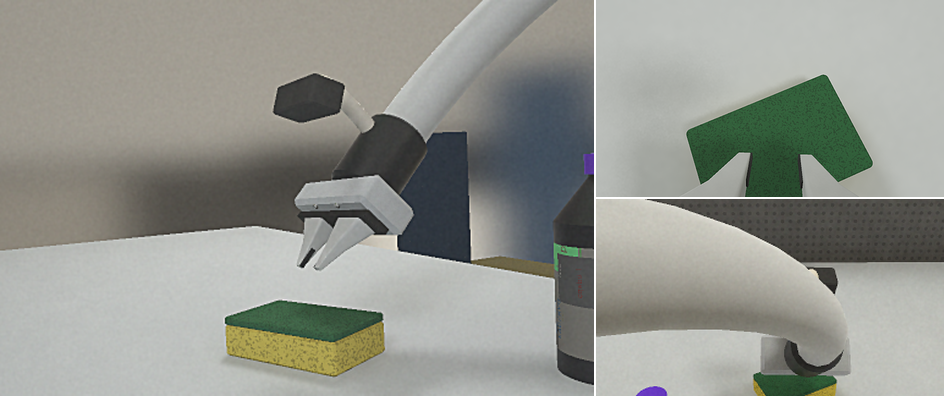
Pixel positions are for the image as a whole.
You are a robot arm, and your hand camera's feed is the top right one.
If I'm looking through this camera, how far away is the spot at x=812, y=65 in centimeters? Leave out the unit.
19.7
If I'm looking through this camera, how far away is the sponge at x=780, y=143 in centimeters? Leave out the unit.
15.0
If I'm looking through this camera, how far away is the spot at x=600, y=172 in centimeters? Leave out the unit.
18.4
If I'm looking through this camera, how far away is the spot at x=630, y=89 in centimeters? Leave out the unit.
20.4
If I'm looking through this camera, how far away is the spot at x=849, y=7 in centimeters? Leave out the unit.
21.1
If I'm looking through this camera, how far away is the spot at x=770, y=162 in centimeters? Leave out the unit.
14.7
